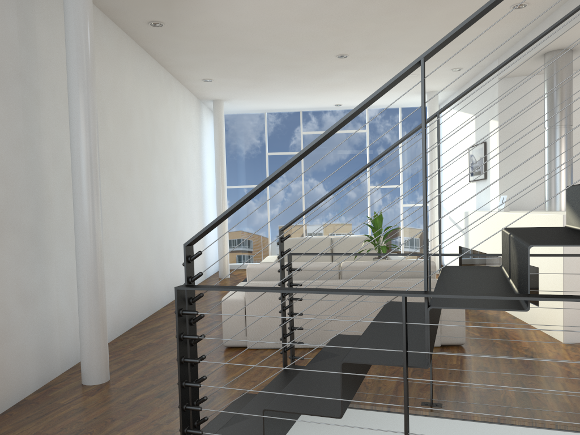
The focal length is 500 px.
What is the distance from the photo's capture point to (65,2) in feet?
8.74

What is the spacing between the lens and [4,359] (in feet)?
7.97

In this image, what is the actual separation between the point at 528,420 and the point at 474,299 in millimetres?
1079

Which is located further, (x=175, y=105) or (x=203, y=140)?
(x=203, y=140)

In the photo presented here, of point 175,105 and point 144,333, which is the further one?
point 175,105

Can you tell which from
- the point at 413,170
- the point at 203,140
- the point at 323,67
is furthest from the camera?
the point at 413,170

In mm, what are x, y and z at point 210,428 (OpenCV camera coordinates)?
(-343, 854, 2167)

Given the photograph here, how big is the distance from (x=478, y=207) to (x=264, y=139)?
3409mm

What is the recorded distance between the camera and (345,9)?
374cm

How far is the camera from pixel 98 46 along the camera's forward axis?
359 cm

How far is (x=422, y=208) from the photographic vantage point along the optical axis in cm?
770

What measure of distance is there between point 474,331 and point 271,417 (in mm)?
2593

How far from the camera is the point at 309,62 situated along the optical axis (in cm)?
508

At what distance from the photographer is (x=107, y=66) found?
373 centimetres

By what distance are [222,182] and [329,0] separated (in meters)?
3.55

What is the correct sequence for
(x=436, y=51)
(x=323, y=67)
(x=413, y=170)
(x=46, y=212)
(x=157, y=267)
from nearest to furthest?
(x=436, y=51) → (x=46, y=212) → (x=157, y=267) → (x=323, y=67) → (x=413, y=170)

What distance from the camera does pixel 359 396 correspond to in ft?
8.12

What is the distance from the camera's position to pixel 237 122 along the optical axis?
7773 millimetres

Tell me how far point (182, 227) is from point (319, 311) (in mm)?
2830

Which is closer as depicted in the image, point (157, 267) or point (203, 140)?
point (157, 267)

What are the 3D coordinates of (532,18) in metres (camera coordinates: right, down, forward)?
(1.95, -1.71, 4.04)

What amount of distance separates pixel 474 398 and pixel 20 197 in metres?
2.48

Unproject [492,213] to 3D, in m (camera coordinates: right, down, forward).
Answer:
(1.83, -0.15, 4.55)
